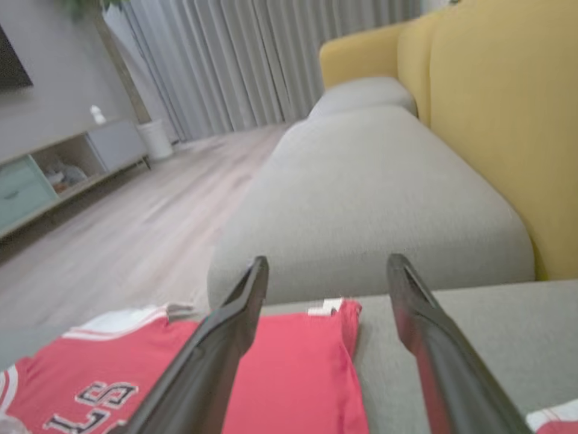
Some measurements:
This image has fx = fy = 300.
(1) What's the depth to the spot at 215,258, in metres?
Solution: About 0.552 metres
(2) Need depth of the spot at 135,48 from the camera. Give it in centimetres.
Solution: About 351.1 centimetres
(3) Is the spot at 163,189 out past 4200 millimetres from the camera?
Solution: Nope
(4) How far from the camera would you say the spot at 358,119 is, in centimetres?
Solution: About 110.0 centimetres
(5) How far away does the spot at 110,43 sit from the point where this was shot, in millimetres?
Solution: About 2911 millimetres
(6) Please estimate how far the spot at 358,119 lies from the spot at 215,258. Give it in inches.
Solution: About 31.5 inches
